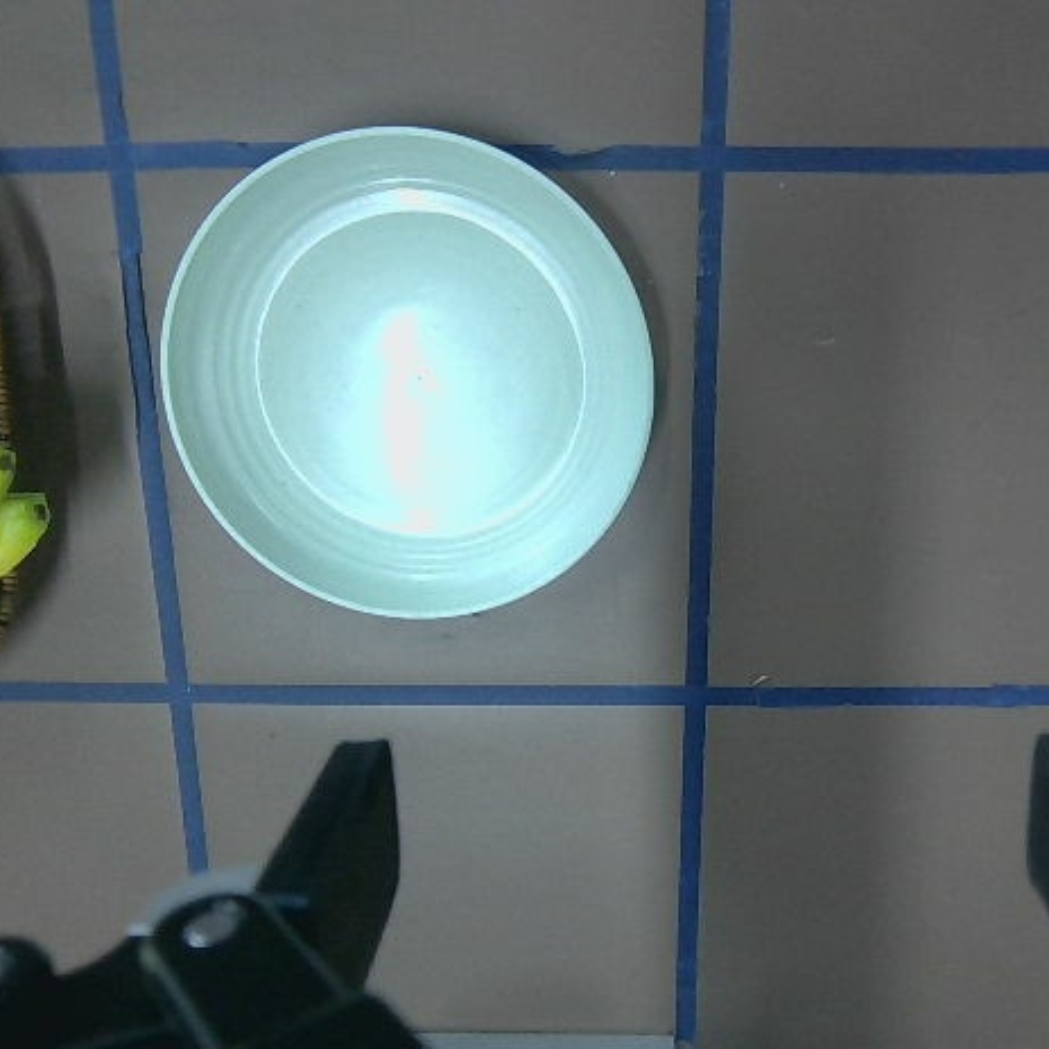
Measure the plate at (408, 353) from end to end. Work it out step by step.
Real span ≈ 19.7 cm
Edges: (161, 371), (652, 371)
Span in pixels = 652 − 161 = 491 px
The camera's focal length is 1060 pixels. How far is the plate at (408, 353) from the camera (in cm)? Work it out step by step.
Depth = focal length × real span ÷ span in pixels = 1060 × 19.7 ÷ 491 = 42.5 cm
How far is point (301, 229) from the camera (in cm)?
42.2
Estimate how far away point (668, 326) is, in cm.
44.4
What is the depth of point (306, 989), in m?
0.09
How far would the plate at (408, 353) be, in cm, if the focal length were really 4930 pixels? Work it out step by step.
Depth = focal length × real span ÷ span in pixels = 4930 × 19.7 ÷ 491 = 197.8 cm
